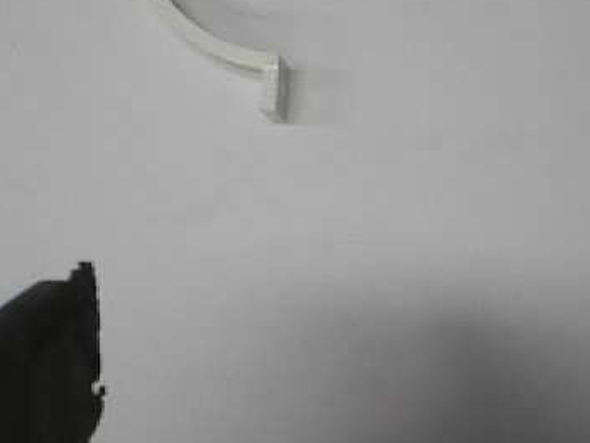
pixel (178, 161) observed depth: 30.5 centimetres
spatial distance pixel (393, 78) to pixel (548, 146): 6.0 centimetres
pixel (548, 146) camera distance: 28.4 centimetres
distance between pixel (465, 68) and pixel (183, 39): 10.6 centimetres
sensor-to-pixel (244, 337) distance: 29.4 centimetres
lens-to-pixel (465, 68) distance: 29.2 centimetres
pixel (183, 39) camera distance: 31.0 centimetres
